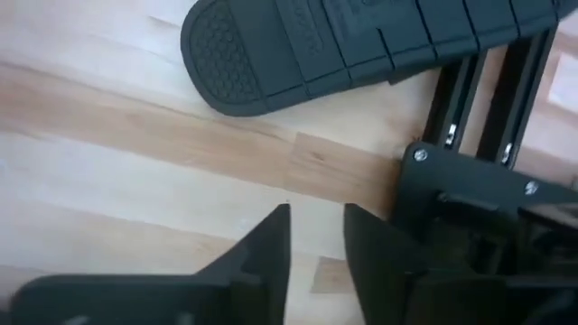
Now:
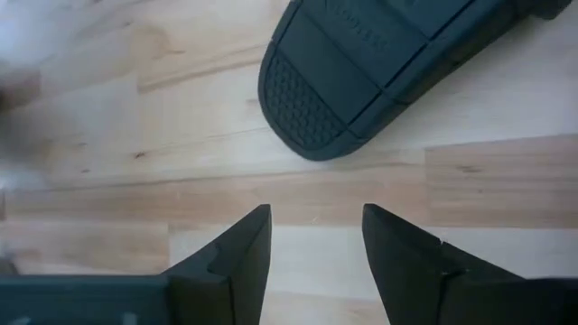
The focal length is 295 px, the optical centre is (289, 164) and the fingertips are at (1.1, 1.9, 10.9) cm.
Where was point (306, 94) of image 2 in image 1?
[238, 53]
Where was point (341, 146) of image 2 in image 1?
[250, 110]
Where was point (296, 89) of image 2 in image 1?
[229, 44]
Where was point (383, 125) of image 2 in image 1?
[286, 106]
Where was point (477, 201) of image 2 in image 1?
[315, 179]
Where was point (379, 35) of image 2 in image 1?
[316, 43]
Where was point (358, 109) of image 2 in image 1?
[280, 89]
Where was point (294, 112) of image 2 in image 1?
[218, 62]
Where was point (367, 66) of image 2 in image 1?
[300, 60]
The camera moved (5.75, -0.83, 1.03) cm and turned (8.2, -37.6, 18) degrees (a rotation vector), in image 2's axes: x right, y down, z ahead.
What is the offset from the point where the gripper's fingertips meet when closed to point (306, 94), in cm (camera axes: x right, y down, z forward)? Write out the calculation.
Match in image 1: (238, 53)
Lens distortion: small
With the camera's turn undone = (238, 53) rotated by (-8.2, 37.6, -18) degrees = (410, 83)
Shift in x = 410 - 306 = 104 px
Pixels from centre = 410 - 289 = 121 px
Depth = (focal length · move right - pixels from centre · move ahead) / shift = (295 · 5.75 - 121 · 1.03) / 104 = (1696.25 - 124.63) / 104 = 1571.62 / 104 = 15.1 cm
Right of the camera = (x - centre x) · depth / focal length = (306 - 289) · 15.1 / 295 = 0.9 cm
Down from the camera = (y - centre y) · depth / focal length = (94 - 164) · 15.1 / 295 = -3.6 cm
From the fingertips = (right, down, depth) - fingertips = (0.9, -3.6, 15.1) - (1.1, 1.9, 10.9) = (-0.2, -5.5, 4.2) cm
Between the fingers? no
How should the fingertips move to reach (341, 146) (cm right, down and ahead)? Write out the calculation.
Match in image 1: (250, 110)
Lens distortion: small
With the camera's turn undone = (250, 110) rotated by (-8.2, 37.6, -18) degrees = (445, 132)
Shift in x = 445 - 341 = 104 px
Pixels from centre = 445 - 289 = 156 px
Depth = (focal length · move right - pixels from centre · move ahead) / shift = (295 · 5.75 - 156 · 1.03) / 104 = (1696.25 - 160.68) / 104 = 1535.57 / 104 = 14.8 cm
Right of the camera = (x - centre x) · depth / focal length = (341 - 289) · 14.8 / 295 = 2.6 cm
Down from the camera = (y - centre y) · depth / focal length = (146 - 164) · 14.8 / 295 = -0.9 cm
From the fingertips = (right, down, depth) - fingertips = (2.6, -0.9, 14.8) - (1.1, 1.9, 10.9) = (1.5, -2.8, 3.9) cm
Between the fingers? no
